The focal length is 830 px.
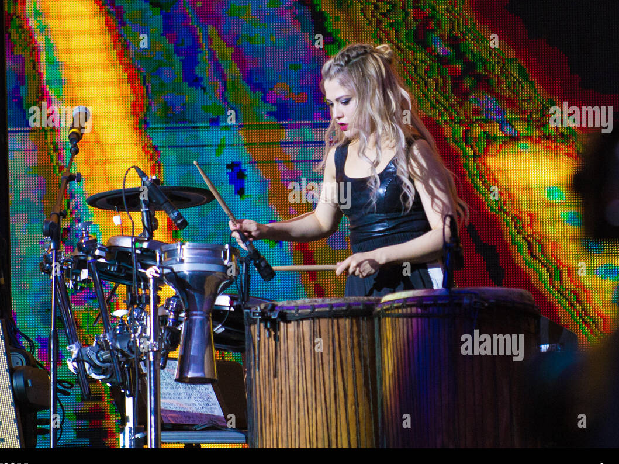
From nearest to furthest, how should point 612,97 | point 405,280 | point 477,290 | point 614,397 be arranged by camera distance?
1. point 614,397
2. point 477,290
3. point 405,280
4. point 612,97

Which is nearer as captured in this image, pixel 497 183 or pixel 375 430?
pixel 375 430

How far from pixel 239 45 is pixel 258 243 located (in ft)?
3.50

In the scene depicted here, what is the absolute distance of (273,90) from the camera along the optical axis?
4.38 m

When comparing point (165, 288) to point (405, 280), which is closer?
point (405, 280)

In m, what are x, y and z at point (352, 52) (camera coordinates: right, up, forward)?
(0.16, 0.68, 3.11)

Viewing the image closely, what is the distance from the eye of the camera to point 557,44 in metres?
4.29

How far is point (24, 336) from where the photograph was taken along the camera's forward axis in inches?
171

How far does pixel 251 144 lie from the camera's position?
4377 mm

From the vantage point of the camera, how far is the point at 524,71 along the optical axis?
428 centimetres

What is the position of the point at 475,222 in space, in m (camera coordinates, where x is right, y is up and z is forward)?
(0.86, 0.05, 4.28)

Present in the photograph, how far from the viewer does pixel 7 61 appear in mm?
4485

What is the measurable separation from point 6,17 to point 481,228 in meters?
2.80

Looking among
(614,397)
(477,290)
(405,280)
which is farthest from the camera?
(405,280)

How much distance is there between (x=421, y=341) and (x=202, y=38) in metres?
2.64

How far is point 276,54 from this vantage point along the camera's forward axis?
4.38m

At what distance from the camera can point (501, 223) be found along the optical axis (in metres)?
4.26

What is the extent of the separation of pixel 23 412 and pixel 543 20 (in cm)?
318

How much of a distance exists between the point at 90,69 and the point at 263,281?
149 cm

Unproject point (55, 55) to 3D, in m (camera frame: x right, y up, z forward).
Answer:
(-1.37, 0.95, 4.48)

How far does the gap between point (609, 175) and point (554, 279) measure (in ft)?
1.97

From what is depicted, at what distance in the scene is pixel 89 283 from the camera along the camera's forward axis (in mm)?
4159

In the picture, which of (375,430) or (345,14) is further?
(345,14)
